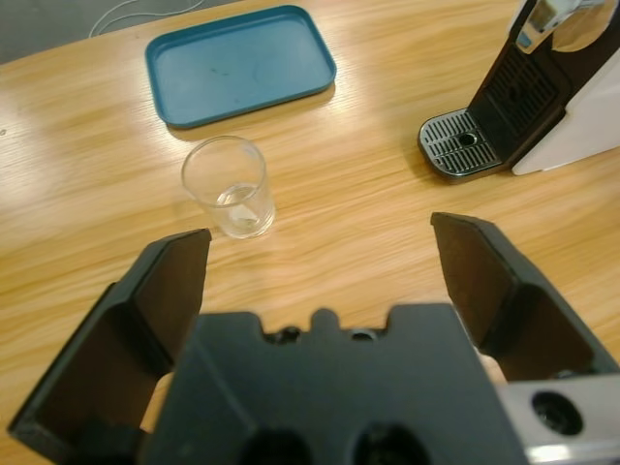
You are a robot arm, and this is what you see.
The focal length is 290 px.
<question>From where the camera sits, does point x=376, y=74 lie nearer than point x=78, y=252?</question>
<answer>Nope.</answer>
<question>Tell me the distance from the camera to point x=566, y=65. Use a full sentence.</question>
<answer>The camera depth at point x=566, y=65 is 22.1 cm.</answer>
<question>What's the z-distance of point x=398, y=50 from the camera? Use a full sentence.</question>
<answer>The image puts point x=398, y=50 at a depth of 40.9 cm.</answer>
<question>Camera distance of point x=19, y=393? Use a full sentence.</question>
<answer>The camera depth at point x=19, y=393 is 26.2 cm.</answer>
<question>In three-dimensional space, how far apart are point x=398, y=50 and point x=328, y=52? Use a full sentence.</question>
<answer>The Euclidean distance from point x=398, y=50 to point x=328, y=52 measures 10.3 cm.</answer>
<question>how far away is point x=218, y=29 from the camera in this shot
Use a full sentence.</question>
<answer>Relative to the camera, point x=218, y=29 sits at a depth of 41.2 cm.</answer>
<question>Next, the distance between point x=19, y=393 and point x=218, y=29. Use a full sentence.</question>
<answer>A straight line from point x=19, y=393 to point x=218, y=29 would be 50.1 cm long.</answer>
